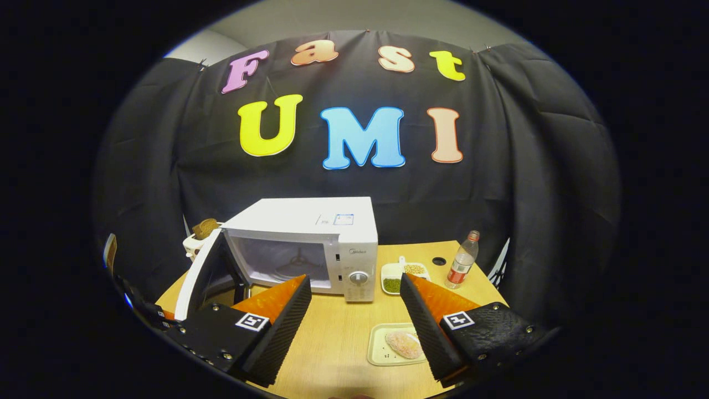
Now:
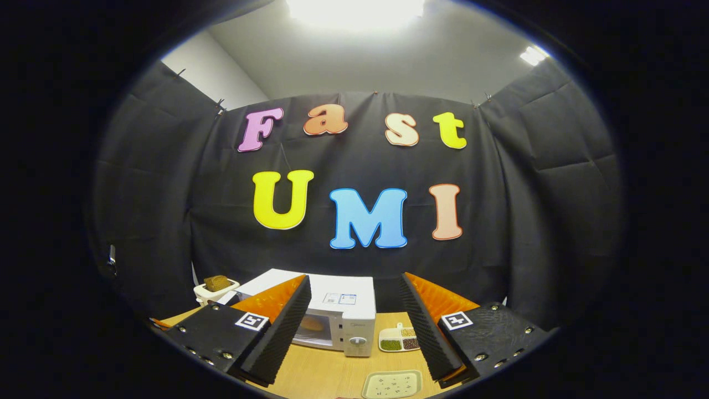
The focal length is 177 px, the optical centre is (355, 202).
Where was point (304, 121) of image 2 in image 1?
[292, 55]
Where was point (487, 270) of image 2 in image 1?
[489, 204]
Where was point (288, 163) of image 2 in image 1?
[275, 92]
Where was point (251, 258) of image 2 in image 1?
[240, 193]
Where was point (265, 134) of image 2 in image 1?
[249, 73]
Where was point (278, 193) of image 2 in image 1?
[265, 120]
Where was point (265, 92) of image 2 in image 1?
[247, 46]
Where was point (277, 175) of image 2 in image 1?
[263, 104]
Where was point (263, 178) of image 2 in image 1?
[249, 109]
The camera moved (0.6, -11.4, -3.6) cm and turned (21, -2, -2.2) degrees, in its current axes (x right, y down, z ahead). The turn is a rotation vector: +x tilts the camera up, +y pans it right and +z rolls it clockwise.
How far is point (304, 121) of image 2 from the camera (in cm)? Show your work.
In image 1: (292, 55)
Lens distortion: too large to triangulate
Depth by eye ≈ 85.9 cm
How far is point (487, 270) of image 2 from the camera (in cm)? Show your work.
In image 1: (489, 204)
Lens distortion: too large to triangulate
Depth by eye ≈ 67.0 cm
